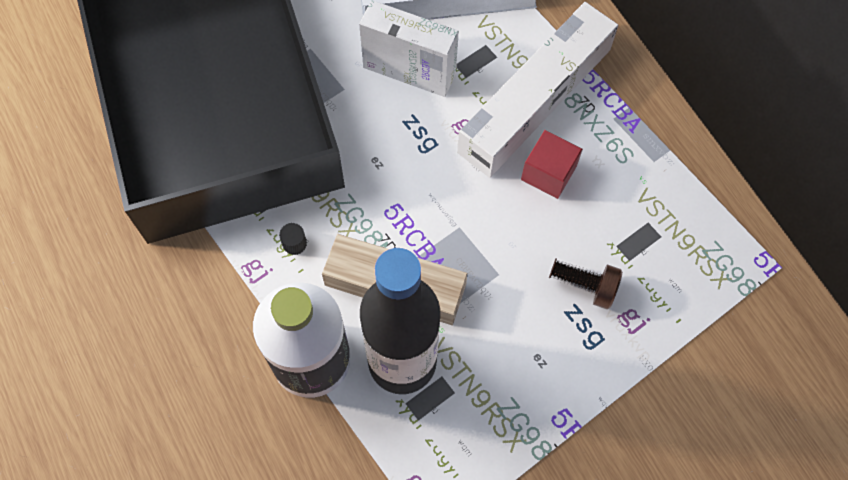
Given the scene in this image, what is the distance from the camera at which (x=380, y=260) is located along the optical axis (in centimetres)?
62.7

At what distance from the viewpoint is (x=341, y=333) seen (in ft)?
2.442

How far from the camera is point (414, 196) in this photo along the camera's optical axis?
35.33 inches

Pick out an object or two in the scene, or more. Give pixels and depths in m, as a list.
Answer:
- bottle (400, 324): 0.675 m
- cube (551, 164): 0.867 m

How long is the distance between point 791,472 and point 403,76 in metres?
0.498

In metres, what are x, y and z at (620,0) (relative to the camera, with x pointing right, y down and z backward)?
(0.291, -0.354, -1.425)

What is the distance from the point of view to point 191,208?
0.841 m

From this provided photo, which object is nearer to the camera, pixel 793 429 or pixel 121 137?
pixel 793 429

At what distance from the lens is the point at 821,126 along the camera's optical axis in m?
1.131

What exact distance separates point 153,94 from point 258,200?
167mm

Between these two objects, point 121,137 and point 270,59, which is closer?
point 121,137

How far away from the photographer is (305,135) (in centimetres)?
91.7

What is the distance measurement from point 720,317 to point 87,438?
0.559 m

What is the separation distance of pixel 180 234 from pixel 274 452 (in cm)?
21.9

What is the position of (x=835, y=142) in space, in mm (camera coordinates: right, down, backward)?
(479, -114, -1122)

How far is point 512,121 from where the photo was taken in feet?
2.876

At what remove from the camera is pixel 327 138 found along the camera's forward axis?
870mm

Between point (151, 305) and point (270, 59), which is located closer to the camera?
point (151, 305)
